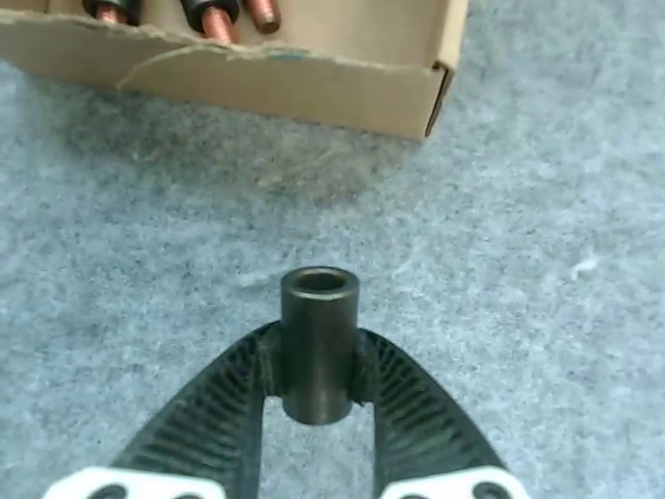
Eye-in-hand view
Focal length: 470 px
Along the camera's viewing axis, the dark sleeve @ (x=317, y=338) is 10.9 cm out.
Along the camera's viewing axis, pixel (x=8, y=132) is 17.5 cm out.
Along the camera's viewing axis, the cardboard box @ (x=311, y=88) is 13.7 cm out.
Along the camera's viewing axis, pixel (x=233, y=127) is 17.0 cm out.
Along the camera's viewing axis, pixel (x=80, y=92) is 17.5 cm out.
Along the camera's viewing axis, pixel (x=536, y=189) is 16.2 cm out.
